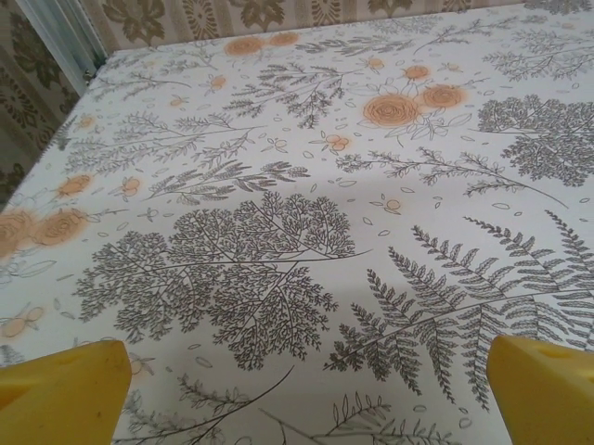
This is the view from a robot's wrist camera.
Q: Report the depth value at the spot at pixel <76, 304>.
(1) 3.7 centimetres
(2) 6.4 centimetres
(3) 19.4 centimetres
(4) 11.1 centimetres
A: (3)
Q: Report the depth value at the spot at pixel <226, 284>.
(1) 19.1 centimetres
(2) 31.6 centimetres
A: (1)
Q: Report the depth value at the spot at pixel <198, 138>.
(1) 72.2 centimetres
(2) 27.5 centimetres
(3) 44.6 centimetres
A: (2)
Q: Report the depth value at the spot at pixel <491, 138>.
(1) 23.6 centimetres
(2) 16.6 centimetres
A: (1)
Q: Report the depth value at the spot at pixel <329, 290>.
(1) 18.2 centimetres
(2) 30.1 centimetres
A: (1)
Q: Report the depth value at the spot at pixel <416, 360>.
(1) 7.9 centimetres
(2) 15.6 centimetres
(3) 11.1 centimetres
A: (2)
